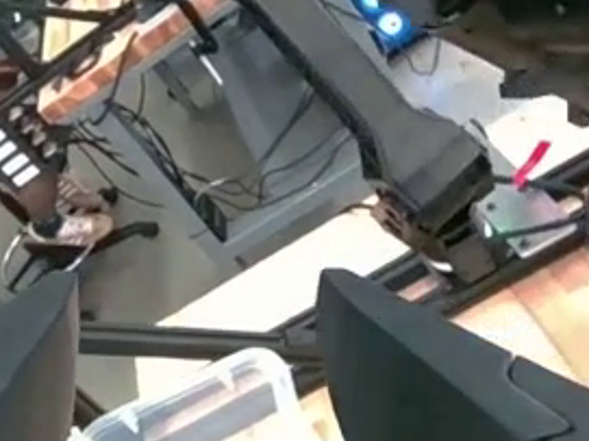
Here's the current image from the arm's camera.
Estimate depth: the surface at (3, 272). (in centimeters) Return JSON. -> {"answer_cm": 265.2}
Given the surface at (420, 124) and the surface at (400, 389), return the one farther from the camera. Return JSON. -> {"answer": "surface at (420, 124)"}
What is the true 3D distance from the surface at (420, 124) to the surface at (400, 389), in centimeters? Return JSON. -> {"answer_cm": 48.8}
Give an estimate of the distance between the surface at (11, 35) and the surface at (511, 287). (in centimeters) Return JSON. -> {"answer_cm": 136.9}
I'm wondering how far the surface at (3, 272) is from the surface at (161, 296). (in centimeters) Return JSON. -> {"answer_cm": 87.7}
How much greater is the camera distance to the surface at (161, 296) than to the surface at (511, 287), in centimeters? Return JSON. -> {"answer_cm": 153.1}
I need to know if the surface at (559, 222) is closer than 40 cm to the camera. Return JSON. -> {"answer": false}
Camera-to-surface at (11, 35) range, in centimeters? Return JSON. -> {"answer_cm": 159.0}
